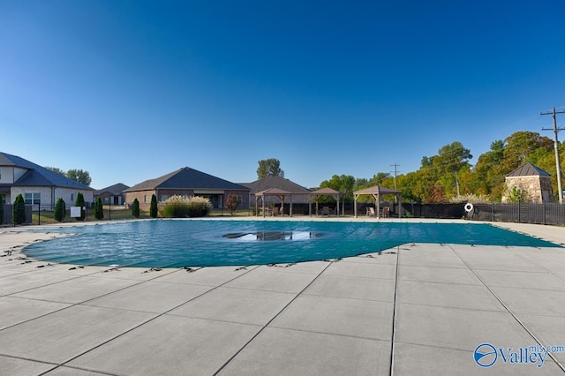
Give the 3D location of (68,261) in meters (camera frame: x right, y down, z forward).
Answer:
(-5.14, 1.77, 7.83)

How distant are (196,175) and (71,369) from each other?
39118mm

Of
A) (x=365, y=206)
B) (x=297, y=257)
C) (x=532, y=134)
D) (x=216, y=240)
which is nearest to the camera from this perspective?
(x=297, y=257)

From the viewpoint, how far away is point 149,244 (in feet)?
36.9

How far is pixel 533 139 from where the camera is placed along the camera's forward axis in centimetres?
4834

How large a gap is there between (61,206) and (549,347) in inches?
1155

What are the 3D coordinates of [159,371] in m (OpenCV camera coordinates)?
(-0.98, 1.46, 2.59)

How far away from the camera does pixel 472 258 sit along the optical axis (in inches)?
317

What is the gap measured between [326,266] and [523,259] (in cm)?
491

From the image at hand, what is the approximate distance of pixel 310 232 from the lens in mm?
15742

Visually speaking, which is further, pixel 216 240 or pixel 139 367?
pixel 216 240

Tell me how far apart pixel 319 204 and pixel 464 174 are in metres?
33.6

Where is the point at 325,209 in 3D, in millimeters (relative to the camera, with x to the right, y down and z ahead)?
(4051, 2047, 30844)

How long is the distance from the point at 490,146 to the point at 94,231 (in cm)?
6107

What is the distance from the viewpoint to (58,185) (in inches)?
1249

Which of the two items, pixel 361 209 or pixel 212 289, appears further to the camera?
pixel 361 209

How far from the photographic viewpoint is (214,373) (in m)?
2.56

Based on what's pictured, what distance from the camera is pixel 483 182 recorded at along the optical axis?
50.3m

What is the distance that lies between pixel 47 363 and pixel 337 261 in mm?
5835

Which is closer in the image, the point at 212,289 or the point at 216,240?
the point at 212,289

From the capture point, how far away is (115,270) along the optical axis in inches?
266

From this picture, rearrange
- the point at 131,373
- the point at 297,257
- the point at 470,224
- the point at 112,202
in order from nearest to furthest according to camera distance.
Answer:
the point at 131,373
the point at 297,257
the point at 470,224
the point at 112,202

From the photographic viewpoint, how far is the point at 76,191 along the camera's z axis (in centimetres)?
3588
